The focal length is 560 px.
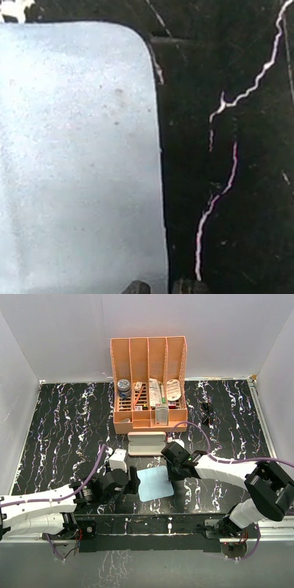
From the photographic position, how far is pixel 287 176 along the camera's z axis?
0.435 ft

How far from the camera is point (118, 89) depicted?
0.445 feet

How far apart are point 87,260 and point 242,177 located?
0.164 ft

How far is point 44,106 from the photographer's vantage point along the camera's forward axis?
0.464ft

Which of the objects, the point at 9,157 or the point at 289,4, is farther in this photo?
the point at 9,157

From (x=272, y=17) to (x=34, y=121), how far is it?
0.06 m

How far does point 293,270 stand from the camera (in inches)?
5.51

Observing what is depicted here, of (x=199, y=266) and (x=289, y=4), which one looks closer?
(x=289, y=4)

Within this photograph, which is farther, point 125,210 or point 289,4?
point 125,210

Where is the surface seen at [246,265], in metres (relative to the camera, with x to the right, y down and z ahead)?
(0.026, 0.031, 0.142)

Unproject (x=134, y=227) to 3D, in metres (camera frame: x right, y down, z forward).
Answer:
(-0.003, 0.021, 0.146)

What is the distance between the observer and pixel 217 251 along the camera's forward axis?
14.3 centimetres

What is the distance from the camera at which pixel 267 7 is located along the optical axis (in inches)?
4.82

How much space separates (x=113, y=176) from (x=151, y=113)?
20mm

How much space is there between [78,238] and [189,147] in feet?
0.14

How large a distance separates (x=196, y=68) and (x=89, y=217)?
0.160ft

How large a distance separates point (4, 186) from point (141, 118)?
4.3cm

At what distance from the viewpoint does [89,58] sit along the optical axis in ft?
0.44

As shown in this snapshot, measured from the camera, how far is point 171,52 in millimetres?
130

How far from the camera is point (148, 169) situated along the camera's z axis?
5.53 inches

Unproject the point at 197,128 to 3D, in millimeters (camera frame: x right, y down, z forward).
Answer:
(12, -4, 134)
